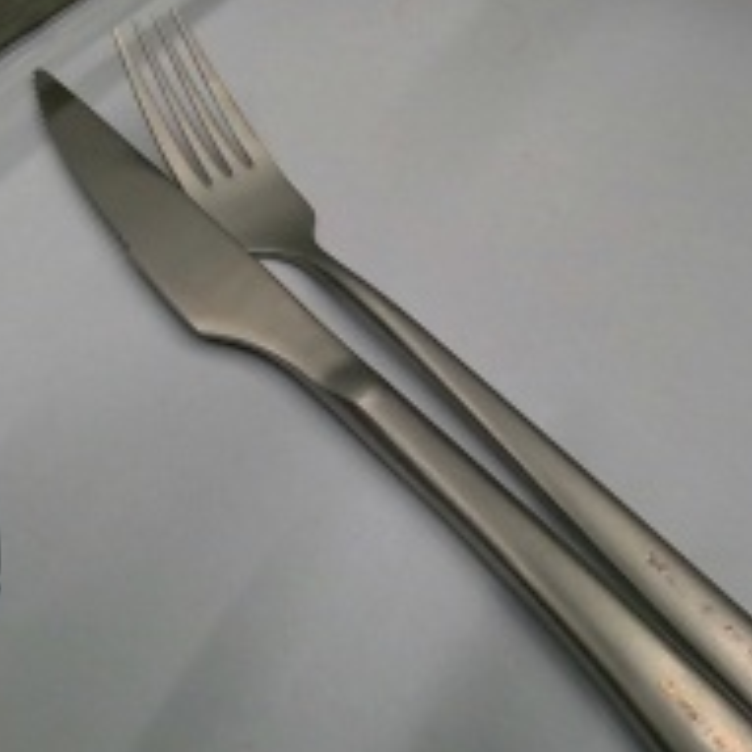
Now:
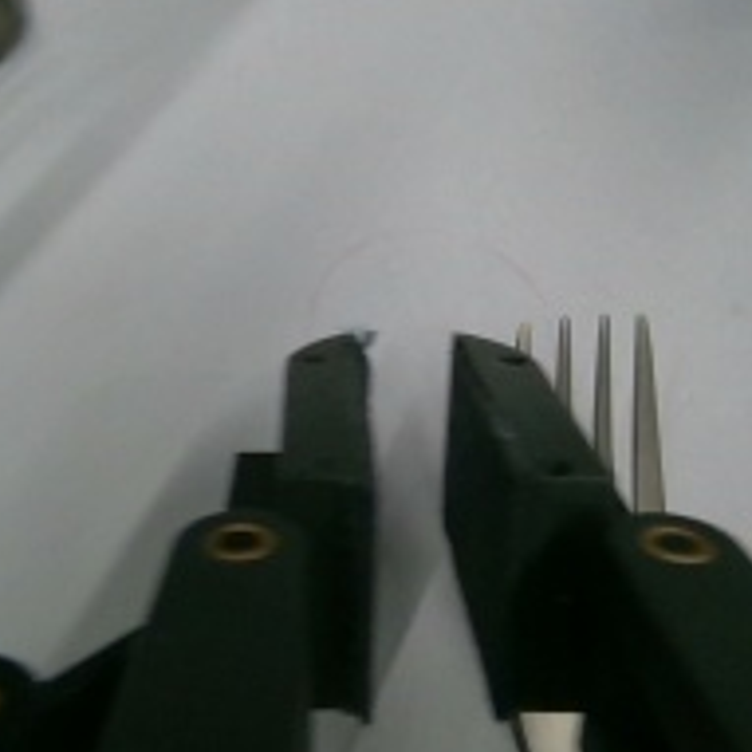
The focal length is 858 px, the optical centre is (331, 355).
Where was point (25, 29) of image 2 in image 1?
out of view
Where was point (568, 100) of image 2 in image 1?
out of view
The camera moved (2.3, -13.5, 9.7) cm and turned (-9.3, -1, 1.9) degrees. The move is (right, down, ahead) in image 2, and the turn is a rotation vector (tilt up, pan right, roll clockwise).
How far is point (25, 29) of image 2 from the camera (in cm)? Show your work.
In image 1: out of view, so can't triangulate
Depth by eye ≈ 16.0 cm
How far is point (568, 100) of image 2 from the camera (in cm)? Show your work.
In image 1: out of view, so can't triangulate
Depth by eye ≈ 16.2 cm
